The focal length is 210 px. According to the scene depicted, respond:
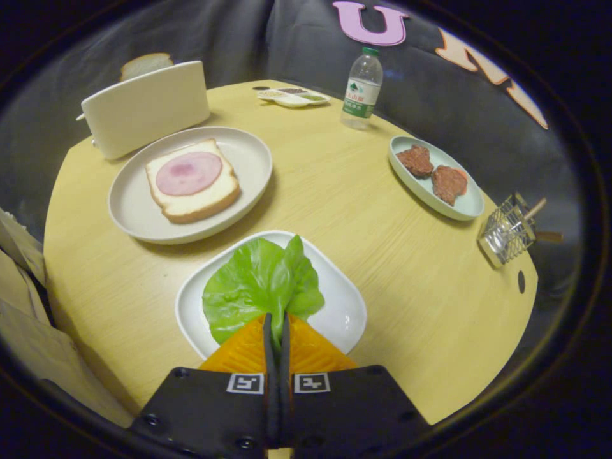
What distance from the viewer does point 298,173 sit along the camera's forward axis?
271 mm

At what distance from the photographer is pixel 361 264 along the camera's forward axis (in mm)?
208

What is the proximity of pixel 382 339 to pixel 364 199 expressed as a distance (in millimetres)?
191

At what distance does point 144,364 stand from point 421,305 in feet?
0.945

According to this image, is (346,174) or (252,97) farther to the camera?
(252,97)

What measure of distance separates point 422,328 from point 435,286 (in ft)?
0.201

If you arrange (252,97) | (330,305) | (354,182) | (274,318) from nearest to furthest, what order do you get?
1. (274,318)
2. (330,305)
3. (354,182)
4. (252,97)

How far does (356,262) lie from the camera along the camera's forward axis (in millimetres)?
208

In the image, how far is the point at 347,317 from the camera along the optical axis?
0.166 m

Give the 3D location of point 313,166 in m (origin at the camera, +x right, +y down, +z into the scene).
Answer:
(0.012, -0.104, 0.286)

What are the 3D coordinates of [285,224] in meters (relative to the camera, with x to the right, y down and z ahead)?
(-0.021, -0.006, 0.218)

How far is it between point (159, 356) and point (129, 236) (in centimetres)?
15.3

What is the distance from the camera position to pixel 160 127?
24.8cm

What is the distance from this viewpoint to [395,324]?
0.572ft

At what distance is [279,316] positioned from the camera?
0.411 ft

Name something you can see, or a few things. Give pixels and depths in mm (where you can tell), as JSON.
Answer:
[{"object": "round plate", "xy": [249, 159], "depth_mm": 248}, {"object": "leafy greens", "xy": [259, 287]}, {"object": "white tray", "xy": [342, 315], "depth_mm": 166}]

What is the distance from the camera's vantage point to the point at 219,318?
0.447 feet

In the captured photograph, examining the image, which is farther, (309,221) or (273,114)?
(273,114)
